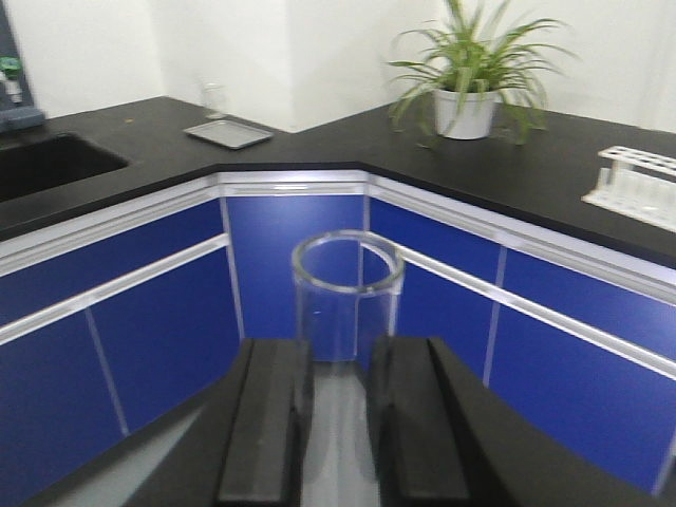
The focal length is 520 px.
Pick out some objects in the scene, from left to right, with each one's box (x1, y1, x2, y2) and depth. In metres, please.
- black sink: [0, 133, 128, 202]; 1.526 m
- blue cabinet: [0, 313, 123, 506]; 1.203 m
- blue cabinet: [0, 200, 223, 325]; 1.095 m
- blue cabinet: [92, 249, 239, 432]; 1.363 m
- silver tray: [184, 119, 273, 150]; 1.449 m
- blue cabinet: [226, 195, 363, 338]; 1.404 m
- clear drinking glass: [293, 230, 405, 369]; 0.102 m
- blue cabinet: [370, 199, 501, 282]; 1.217 m
- green potted plant: [390, 0, 571, 144]; 1.315 m
- blue cabinet: [397, 265, 493, 377]; 1.336 m
- blue cabinet: [490, 307, 676, 491]; 1.067 m
- blue cabinet: [504, 250, 676, 360]; 0.963 m
- white dish rack: [582, 146, 676, 232]; 1.002 m

